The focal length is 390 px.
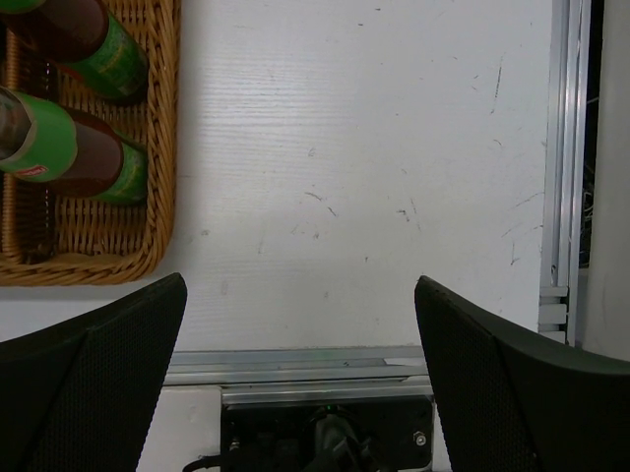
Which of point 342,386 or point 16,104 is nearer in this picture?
point 16,104

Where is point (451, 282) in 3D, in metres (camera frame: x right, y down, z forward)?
(0.131, 0.040, 0.372)

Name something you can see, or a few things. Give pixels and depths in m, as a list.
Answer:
- sauce bottles (69, 147): 0.192 m

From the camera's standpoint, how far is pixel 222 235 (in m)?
0.343

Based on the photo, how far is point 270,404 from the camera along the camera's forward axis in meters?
0.355

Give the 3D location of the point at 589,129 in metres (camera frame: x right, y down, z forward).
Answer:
(0.299, -0.123, 0.416)

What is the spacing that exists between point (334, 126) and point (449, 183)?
12.2 centimetres

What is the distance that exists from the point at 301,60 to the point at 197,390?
0.309 meters

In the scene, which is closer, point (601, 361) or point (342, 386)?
point (601, 361)

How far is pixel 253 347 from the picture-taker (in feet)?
1.157

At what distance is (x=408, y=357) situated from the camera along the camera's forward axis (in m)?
0.375

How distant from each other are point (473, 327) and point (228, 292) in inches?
10.98

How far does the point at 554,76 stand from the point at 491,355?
16.30 inches

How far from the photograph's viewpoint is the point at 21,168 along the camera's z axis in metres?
0.175

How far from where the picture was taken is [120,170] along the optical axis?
243 mm

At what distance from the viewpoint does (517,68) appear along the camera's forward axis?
0.367 m

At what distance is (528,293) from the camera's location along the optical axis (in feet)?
1.256

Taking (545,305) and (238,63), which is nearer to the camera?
(238,63)
